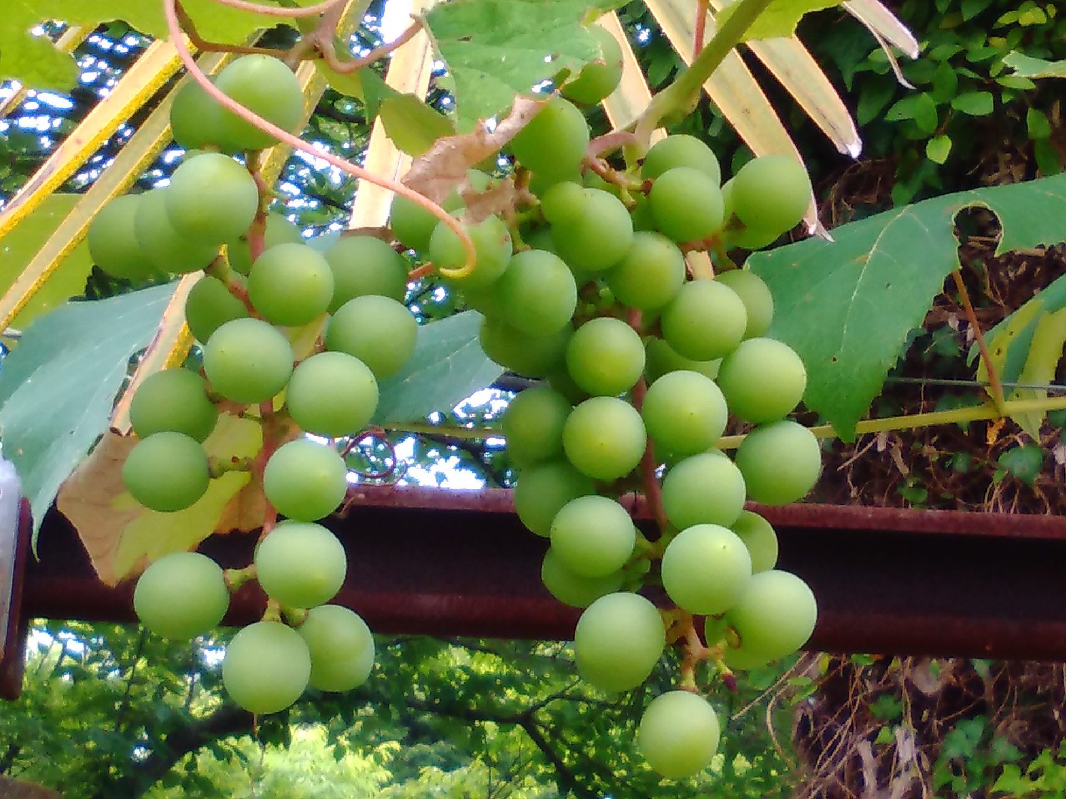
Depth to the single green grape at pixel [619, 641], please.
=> The single green grape at pixel [619, 641] sits about 32.2 centimeters away.
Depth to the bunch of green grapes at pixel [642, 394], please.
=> The bunch of green grapes at pixel [642, 394] sits about 35.5 centimeters away.
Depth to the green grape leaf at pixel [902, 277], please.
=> The green grape leaf at pixel [902, 277] sits about 45.0 centimeters away.
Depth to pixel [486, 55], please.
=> Pixel [486, 55] sits about 33.0 centimeters away.
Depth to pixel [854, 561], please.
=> Pixel [854, 561] sits about 54.8 centimeters away.
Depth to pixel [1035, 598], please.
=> Pixel [1035, 598] sits about 55.8 centimeters away.
